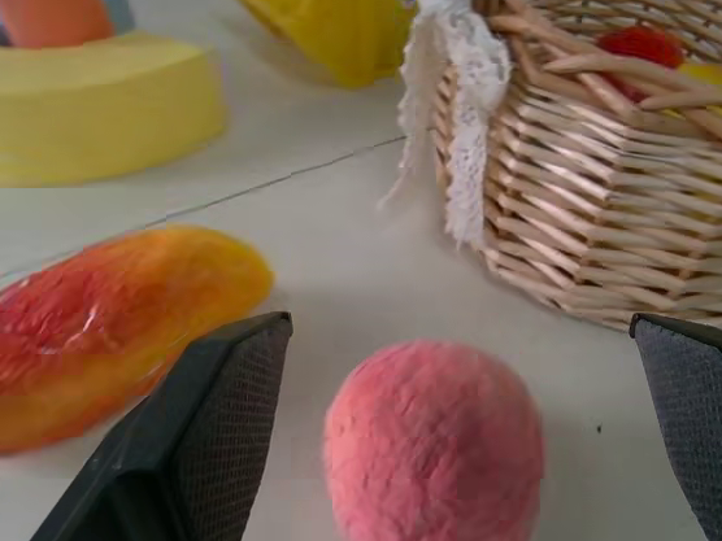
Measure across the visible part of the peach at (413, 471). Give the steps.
Physical span ~ 5.3 cm
Endpoints: (325, 471), (543, 471)
Span in pixels = 543 - 325 = 218 px
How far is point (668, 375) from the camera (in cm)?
9.1
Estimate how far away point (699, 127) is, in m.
0.15
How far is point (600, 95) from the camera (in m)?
0.15
